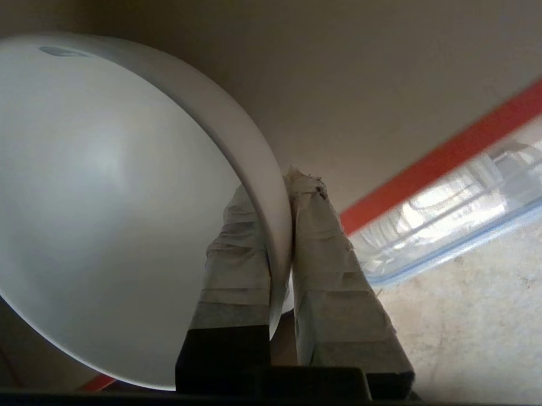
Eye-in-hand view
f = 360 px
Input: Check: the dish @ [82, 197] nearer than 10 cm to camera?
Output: nope
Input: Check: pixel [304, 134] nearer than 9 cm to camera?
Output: nope
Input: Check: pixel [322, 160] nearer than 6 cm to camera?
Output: nope
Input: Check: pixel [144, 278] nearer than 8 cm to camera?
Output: nope
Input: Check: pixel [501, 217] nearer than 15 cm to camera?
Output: nope
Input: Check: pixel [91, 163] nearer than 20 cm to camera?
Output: yep
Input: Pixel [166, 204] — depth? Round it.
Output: 17 cm
